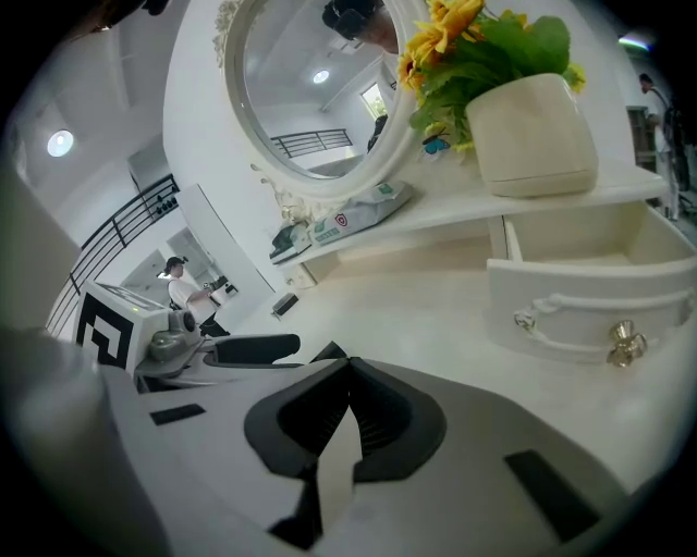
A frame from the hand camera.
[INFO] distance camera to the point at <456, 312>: 14.6 cm
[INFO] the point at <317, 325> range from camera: 27.2 cm
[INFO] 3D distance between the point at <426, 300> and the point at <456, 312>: 4.2 cm
